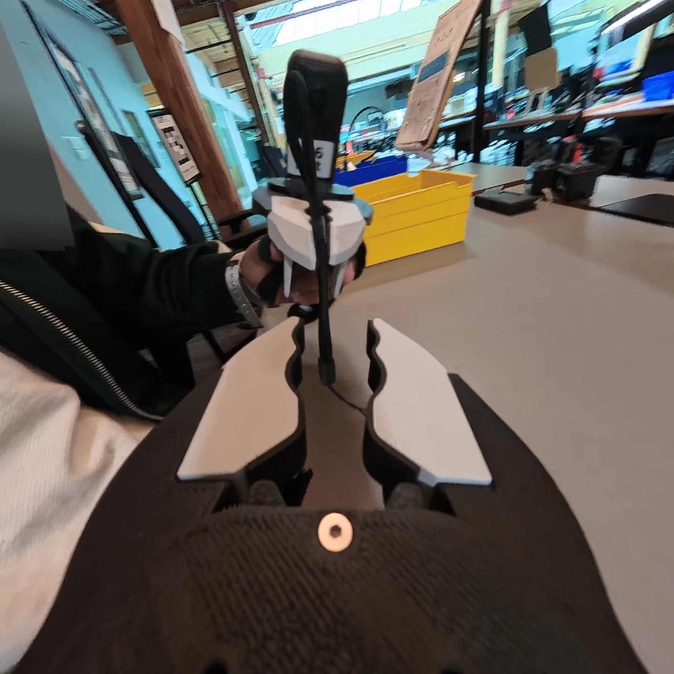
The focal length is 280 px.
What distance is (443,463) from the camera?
0.067m

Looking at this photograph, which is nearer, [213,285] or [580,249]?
[213,285]

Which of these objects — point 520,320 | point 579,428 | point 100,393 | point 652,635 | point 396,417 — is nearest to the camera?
point 396,417

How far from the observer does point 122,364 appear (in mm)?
294

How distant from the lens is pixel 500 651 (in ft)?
0.127

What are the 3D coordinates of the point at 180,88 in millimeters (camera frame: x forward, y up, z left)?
(1398, 1228, 775)

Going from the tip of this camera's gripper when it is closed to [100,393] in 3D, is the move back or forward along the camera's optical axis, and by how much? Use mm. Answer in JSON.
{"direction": "forward", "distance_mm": 107}

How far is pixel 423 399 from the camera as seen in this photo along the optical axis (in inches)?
3.31

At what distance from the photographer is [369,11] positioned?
187.05 inches

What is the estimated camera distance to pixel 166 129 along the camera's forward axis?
4.374 ft

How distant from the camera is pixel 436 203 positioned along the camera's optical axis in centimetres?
44.5

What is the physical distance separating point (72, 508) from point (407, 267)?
1.514ft

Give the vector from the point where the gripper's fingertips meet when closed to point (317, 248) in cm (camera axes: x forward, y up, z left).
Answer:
(0.2, 3.9, 1.0)

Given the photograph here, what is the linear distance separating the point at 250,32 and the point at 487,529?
7.277 metres

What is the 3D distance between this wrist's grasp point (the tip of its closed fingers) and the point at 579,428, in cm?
18.5

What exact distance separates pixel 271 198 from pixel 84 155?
4.695 meters

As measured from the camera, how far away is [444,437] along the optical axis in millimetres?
73

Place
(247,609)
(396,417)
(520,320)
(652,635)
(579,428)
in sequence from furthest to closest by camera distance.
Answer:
(520,320) > (579,428) > (652,635) > (396,417) > (247,609)

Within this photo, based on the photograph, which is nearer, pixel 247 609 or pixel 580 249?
pixel 247 609

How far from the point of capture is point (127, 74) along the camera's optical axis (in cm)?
429.1

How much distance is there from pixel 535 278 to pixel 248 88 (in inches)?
244.91

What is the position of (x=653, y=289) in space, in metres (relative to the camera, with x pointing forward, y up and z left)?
(0.290, 0.049, -0.324)

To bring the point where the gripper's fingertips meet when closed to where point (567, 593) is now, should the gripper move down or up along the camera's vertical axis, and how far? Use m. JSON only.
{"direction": "down", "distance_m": 0.050}

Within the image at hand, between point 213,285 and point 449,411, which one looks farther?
point 213,285

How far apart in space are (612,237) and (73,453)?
0.649 metres

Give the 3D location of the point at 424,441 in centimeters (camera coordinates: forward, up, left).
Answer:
(7.2, -2.7, -2.2)

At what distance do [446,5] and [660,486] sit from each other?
24.552ft
